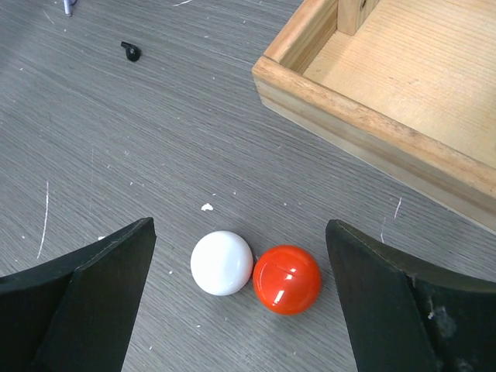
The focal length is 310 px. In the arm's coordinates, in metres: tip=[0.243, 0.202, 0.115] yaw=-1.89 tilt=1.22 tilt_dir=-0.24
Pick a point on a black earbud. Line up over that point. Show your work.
Black earbud: pixel (133, 53)
Going straight down, the gripper lands at: (267, 249)
Offset right in the image: about -0.139 m
Offset up in the image: about 0.214 m
Image right, in the arm's axes = (cos(yaw), sin(yaw)) = (cos(-1.89), sin(-1.89)) = (-0.314, -0.949)
Image up, in the arm's axes = (-sin(yaw), cos(yaw)) = (0.949, -0.314)
Move = offset right * image right + offset up * image up = -0.139 * (-0.314, -0.949) + 0.214 * (0.949, -0.314) = (0.247, 0.065) m
Target = tip + move = (0.243, 0.202) + (0.247, 0.065) = (0.490, 0.267) m
Distance to move = sqrt(0.247^2 + 0.065^2) = 0.255 m
Lined up to begin with (within 0.02 m)? 0.255 >= 0.02, so no
